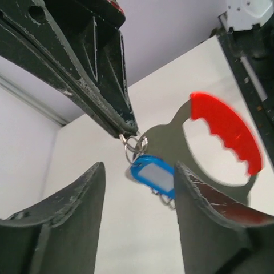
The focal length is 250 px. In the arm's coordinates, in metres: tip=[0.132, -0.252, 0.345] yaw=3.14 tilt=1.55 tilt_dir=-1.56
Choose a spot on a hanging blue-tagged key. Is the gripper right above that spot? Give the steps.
Hanging blue-tagged key: pixel (152, 175)
Going straight down, the gripper lands at: (141, 169)
Error right in the image ~ 0.002 m
Error up in the image ~ -0.001 m
Image right, in the arm's axes = (cos(yaw), sin(yaw)) = (cos(3.14), sin(3.14)) = (-1.000, 0.002)
Image up, in the arm's axes = (-sin(yaw), cos(yaw)) = (-0.002, -1.000)
Move = error right * image right + error up * image up = 0.002 * (-1.000, 0.002) + (-0.001) * (-0.002, -1.000) = (-0.002, 0.001) m
Target = tip + move = (0.132, -0.252) + (-0.002, 0.001) = (0.130, -0.251) m
Distance to move = sqrt((-0.002)**2 + 0.001**2) = 0.002 m
Lined up (within 0.02 m)? 0.002 < 0.02, so yes
